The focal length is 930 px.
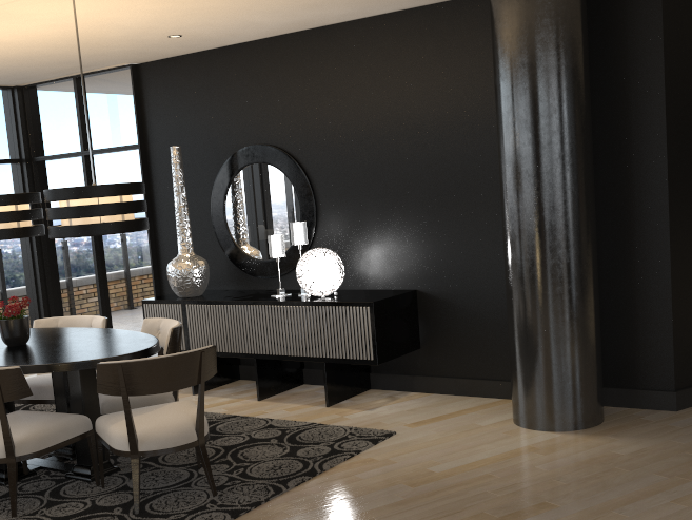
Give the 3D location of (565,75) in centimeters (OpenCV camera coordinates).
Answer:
(125, -105, 541)

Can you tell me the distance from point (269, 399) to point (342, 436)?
4.46 ft

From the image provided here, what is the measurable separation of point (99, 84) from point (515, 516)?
5.75 metres

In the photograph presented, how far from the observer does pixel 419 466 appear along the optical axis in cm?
510

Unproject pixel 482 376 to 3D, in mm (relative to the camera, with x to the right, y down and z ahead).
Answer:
(964, 819, 6567)

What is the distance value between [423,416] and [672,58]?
8.86 feet

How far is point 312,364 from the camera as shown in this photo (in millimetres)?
7393

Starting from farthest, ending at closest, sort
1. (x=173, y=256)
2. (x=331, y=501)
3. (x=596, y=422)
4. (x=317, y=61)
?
(x=173, y=256), (x=317, y=61), (x=596, y=422), (x=331, y=501)

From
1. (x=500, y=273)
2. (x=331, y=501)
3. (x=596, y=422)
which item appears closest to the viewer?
(x=331, y=501)

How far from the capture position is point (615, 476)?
4720 mm

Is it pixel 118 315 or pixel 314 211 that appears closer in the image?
pixel 314 211

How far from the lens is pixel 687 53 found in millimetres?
5793

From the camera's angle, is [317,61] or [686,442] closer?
[686,442]

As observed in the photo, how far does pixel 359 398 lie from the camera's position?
6.82 meters

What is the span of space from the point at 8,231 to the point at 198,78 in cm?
281

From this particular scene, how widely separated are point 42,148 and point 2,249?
1.04 meters

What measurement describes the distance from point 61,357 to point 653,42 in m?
3.91

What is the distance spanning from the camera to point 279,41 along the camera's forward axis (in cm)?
721

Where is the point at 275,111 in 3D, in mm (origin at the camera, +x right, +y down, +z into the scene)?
(-553, -1156, 7306)

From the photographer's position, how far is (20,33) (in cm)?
618

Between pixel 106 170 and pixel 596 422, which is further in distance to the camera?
pixel 106 170

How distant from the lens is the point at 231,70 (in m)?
7.50

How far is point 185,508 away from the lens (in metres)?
4.63
